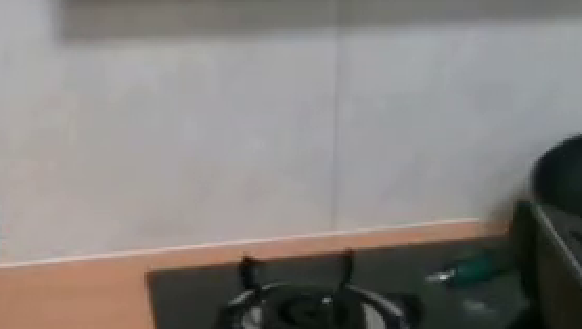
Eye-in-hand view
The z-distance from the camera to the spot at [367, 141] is 40.0 in.
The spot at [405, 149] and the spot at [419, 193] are 3.2 in apart.
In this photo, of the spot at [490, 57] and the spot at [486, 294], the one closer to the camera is the spot at [486, 294].
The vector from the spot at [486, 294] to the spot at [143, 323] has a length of 16.5 in.
